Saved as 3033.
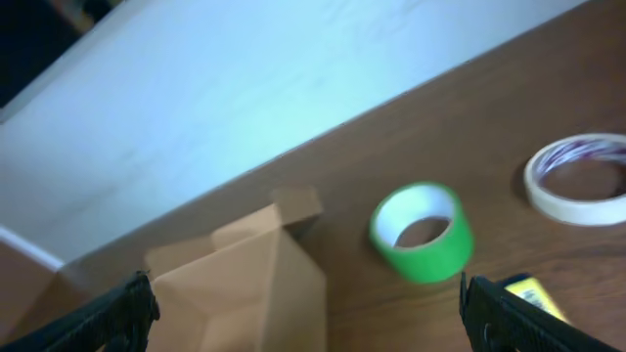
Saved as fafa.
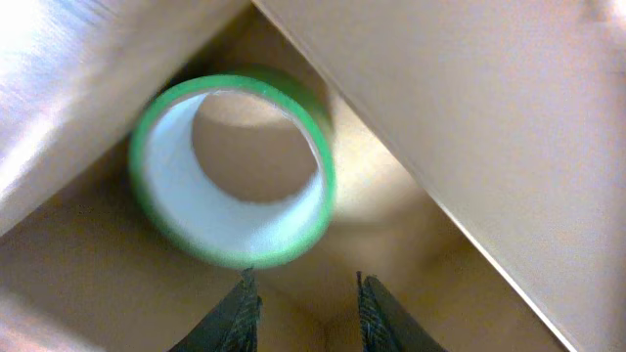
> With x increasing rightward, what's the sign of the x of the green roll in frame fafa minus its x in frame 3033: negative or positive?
Negative.
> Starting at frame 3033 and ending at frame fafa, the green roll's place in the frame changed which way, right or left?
Left.
